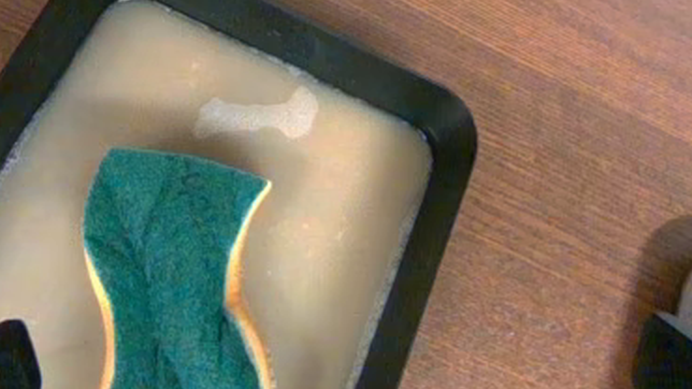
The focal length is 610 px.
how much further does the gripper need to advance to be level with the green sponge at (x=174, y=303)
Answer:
Looks like 0.106 m.
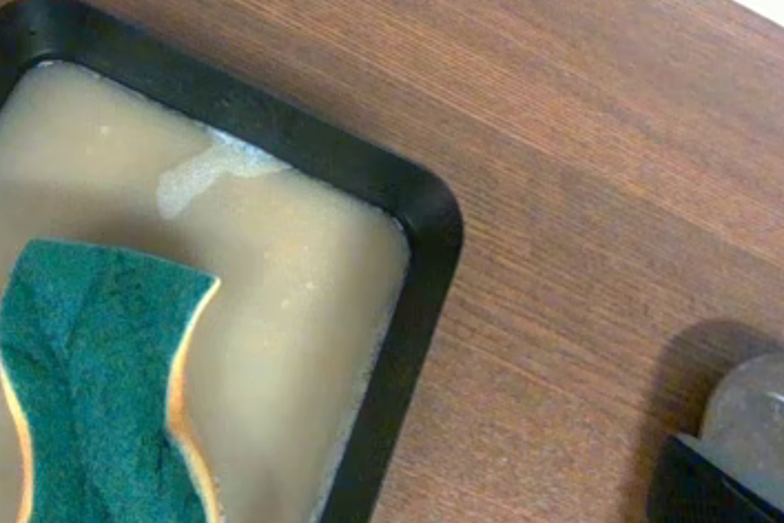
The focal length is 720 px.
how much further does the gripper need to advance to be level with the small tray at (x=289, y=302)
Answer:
Looks like 0.172 m.
